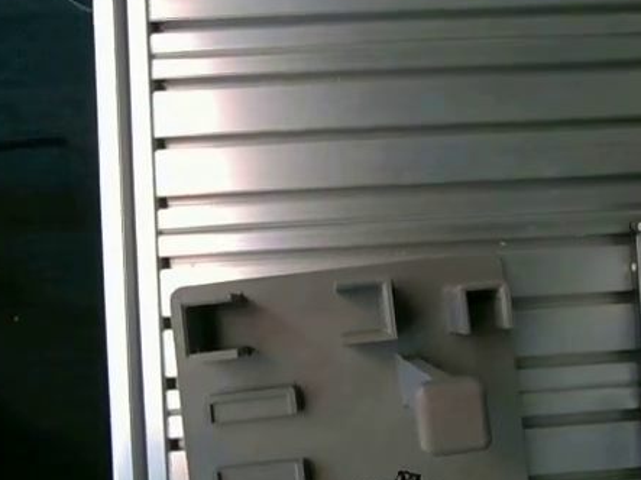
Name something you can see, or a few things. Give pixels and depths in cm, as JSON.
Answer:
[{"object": "grey tray", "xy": [337, 409], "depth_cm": 36.3}]

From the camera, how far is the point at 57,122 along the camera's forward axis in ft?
4.111

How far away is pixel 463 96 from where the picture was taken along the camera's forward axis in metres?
0.389

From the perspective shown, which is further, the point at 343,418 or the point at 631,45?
the point at 631,45

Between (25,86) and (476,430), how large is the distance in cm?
131.5

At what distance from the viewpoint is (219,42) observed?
1.308 ft

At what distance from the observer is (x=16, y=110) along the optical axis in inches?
49.77

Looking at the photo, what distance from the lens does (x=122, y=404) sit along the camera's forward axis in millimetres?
373

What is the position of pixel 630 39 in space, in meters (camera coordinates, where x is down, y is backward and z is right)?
(-0.137, -0.390, 0.212)

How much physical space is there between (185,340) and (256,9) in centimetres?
22.6

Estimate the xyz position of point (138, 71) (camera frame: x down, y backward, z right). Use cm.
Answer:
(-11.2, -39.8, -12.1)

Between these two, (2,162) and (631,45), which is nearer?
(631,45)

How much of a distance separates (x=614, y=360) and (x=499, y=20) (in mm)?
243

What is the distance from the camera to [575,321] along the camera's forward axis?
14.63 inches

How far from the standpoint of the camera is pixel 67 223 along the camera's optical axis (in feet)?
3.991

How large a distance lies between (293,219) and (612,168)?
0.218 meters

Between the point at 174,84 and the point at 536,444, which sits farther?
the point at 174,84

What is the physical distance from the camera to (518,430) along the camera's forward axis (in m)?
0.359
